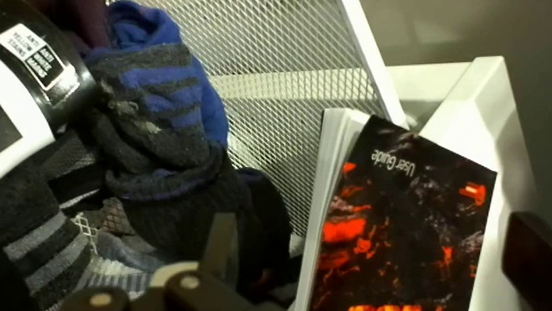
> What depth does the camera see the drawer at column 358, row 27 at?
about 269 millimetres
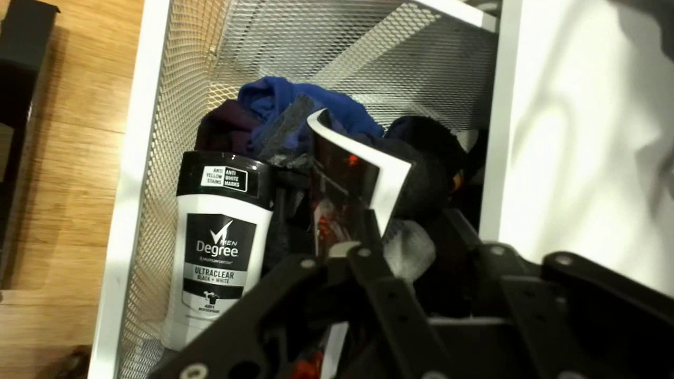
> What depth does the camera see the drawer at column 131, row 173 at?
about 197 millimetres
